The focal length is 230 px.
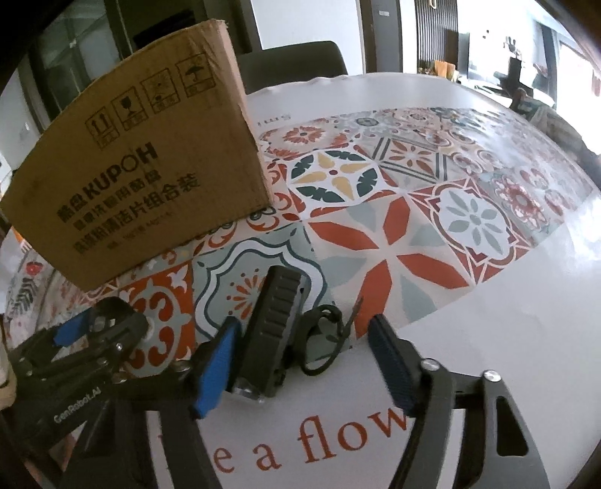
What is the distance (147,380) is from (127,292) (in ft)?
0.469

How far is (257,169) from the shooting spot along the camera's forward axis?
15.2 cm

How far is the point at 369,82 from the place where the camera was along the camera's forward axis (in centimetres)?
40.6

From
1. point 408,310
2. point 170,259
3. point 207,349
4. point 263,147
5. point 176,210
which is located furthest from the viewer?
point 263,147

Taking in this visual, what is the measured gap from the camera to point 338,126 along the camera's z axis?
0.870 feet

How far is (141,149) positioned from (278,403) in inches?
6.56

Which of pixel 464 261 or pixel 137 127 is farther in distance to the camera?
pixel 464 261

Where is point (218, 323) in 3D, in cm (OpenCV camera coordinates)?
(-5.4, 4.1, 13.7)

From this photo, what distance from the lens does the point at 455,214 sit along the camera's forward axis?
6.24 inches

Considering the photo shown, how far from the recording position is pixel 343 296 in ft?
0.446

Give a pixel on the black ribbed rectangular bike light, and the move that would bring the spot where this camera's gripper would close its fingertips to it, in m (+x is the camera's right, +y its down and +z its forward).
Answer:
(272, 331), offset (-0.015, -0.003, -0.027)

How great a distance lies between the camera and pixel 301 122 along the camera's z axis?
11.39 inches

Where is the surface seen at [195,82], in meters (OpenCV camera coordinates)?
(-0.059, -0.096, 0.088)

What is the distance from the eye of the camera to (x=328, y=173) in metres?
0.206

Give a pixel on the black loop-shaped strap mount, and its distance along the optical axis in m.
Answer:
[323, 342], 0.122 m

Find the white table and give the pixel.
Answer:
[507,320]

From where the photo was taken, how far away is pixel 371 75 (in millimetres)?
450

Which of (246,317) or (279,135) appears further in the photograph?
(279,135)

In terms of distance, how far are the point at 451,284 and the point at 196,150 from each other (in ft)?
0.600

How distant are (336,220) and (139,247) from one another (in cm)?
16.5
